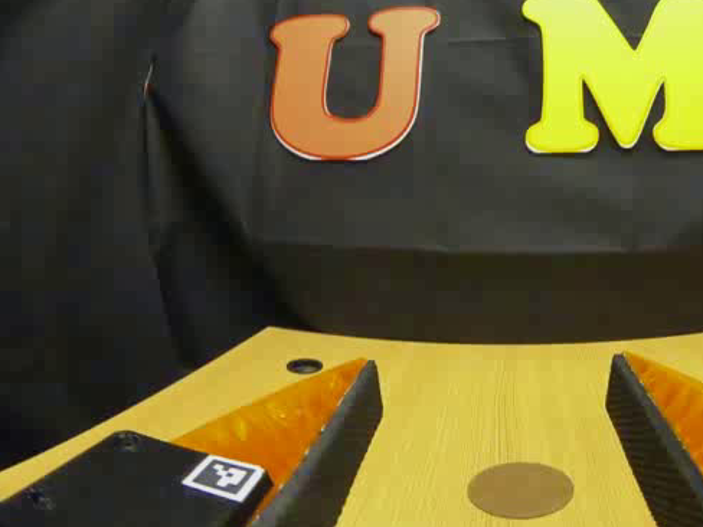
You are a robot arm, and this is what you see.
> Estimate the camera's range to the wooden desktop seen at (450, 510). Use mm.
approx. 319 mm
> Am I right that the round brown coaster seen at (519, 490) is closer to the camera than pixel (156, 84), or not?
yes
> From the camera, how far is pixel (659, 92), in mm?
approx. 510 mm
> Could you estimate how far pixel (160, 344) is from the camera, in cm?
approx. 77.7 cm
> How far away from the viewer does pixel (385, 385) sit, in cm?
approx. 54.5 cm
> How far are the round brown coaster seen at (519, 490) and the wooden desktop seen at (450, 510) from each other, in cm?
approx. 6.2 cm
